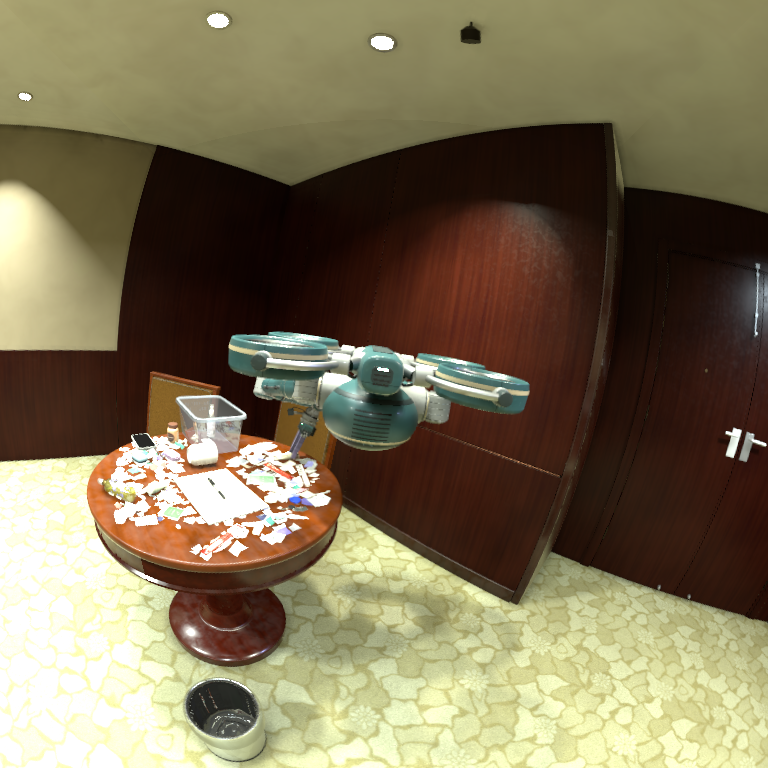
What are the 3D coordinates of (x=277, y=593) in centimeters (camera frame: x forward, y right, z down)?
(139.5, -53.0, 104.2)

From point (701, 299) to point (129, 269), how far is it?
13.271 ft

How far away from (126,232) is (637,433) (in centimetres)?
393.9

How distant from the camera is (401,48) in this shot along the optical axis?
975 mm

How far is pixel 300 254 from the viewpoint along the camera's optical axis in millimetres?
2738

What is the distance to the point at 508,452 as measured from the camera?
1588 mm

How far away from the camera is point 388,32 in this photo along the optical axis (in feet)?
2.868

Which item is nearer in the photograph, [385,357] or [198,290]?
[385,357]

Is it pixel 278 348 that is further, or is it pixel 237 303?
pixel 237 303

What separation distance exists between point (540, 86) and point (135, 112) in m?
2.498

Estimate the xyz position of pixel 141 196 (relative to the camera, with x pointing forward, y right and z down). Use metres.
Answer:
(1.908, -1.942, -1.502)

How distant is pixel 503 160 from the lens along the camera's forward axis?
1.516 m

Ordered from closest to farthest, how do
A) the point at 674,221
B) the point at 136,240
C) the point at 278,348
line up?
1. the point at 278,348
2. the point at 674,221
3. the point at 136,240

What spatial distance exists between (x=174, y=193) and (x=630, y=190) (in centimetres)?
347.1

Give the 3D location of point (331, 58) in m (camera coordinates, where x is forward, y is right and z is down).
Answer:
(1.076, -0.255, -1.581)

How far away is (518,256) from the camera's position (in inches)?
59.91

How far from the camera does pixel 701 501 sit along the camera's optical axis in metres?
1.353

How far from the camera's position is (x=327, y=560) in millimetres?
1744

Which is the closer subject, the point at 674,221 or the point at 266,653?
the point at 266,653

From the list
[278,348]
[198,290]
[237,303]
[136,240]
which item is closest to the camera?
[278,348]

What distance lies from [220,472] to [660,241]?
267.4 cm

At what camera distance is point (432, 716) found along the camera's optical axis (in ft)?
2.687

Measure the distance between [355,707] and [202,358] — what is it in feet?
9.236
